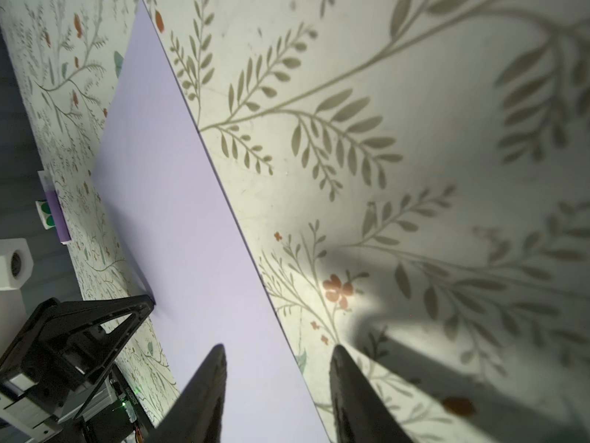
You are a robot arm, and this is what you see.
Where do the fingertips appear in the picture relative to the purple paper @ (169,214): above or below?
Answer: below
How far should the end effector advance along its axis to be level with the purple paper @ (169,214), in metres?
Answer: 0.085 m
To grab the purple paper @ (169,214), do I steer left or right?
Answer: left
